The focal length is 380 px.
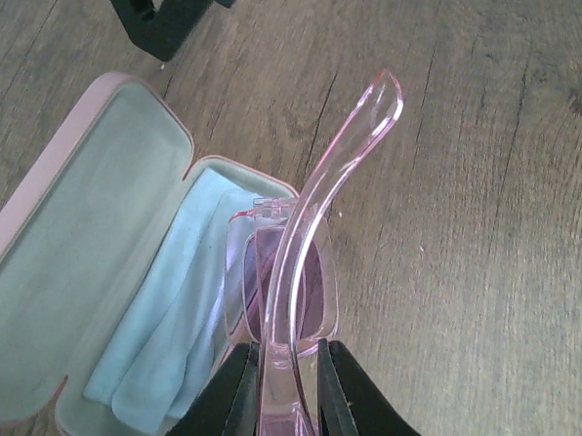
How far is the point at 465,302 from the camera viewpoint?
20.4cm

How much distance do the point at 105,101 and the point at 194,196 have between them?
0.243 feet

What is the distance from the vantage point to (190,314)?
20.3 centimetres

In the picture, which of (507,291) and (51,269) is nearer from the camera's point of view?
(51,269)

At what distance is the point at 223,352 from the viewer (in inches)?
7.78

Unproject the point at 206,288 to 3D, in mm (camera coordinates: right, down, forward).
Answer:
(-46, 38, 205)

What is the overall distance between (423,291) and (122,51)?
0.831 feet

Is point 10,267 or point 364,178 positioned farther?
point 364,178

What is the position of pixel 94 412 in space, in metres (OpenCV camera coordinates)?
(-0.100, 0.099, 0.190)

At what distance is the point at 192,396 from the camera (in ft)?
0.621

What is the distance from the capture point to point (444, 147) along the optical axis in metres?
0.232

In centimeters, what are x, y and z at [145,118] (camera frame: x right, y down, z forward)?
(-6.7, -4.6, 17.5)

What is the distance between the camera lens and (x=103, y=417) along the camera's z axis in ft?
0.620

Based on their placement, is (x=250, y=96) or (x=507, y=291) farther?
(x=250, y=96)

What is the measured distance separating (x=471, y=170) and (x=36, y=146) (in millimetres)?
275

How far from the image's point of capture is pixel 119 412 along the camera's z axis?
0.186 meters

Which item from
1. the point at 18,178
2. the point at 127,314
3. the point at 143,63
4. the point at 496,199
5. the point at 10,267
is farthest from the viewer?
the point at 143,63

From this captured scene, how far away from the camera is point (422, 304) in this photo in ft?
0.673

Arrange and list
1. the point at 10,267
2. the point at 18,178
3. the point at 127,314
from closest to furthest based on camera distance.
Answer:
the point at 10,267 → the point at 127,314 → the point at 18,178

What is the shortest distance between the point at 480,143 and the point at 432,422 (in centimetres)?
16.0

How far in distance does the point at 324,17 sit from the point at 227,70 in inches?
3.06

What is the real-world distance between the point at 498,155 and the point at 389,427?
216 mm

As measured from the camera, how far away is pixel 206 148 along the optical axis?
9.47 inches
